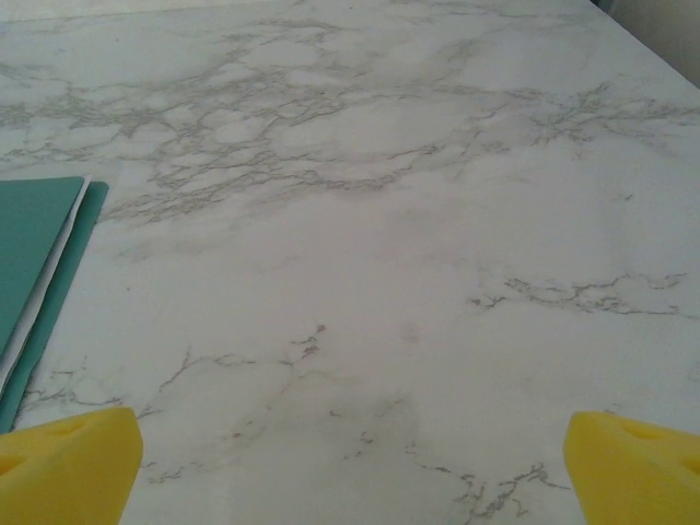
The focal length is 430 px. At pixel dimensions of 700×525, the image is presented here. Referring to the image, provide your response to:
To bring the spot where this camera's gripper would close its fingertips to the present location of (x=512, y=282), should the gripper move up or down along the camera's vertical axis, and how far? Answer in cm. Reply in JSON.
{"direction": "up", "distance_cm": 2.9}

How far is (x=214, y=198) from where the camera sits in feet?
0.736

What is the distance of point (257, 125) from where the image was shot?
26.5 cm

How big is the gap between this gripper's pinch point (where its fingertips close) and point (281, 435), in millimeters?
65

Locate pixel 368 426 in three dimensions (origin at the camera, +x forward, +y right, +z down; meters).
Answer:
(0.150, 0.006, 0.056)

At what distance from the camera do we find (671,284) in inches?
7.29

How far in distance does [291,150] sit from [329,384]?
14.4 cm

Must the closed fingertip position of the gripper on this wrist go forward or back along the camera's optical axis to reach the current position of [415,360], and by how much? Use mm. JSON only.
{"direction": "forward", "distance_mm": 73}

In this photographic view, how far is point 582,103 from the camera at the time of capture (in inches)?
10.80

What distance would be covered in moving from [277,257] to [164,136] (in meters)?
0.125

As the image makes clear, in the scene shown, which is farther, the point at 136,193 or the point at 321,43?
the point at 321,43

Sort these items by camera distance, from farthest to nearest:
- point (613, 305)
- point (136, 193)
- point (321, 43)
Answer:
point (321, 43)
point (136, 193)
point (613, 305)

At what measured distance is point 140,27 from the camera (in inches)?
14.00

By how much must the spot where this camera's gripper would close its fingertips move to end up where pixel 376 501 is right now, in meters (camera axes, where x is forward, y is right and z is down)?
(0.043, 0.008, 0.039)

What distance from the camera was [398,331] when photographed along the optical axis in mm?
173

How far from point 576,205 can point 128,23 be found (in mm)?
379

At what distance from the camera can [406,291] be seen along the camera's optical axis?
0.609ft

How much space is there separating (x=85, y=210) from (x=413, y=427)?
194mm

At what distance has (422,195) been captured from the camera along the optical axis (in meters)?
0.223

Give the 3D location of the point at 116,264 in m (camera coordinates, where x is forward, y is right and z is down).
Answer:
(0.198, -0.108, -0.001)

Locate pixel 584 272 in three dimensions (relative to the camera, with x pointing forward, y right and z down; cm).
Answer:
(19.0, 10.4, 0.3)

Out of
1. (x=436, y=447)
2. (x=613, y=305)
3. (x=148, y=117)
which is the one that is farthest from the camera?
(x=148, y=117)

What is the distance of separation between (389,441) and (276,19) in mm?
352

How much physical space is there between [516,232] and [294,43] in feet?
0.774

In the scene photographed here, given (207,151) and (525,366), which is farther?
(207,151)

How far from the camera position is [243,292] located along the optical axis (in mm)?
187

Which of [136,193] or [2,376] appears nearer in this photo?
[2,376]
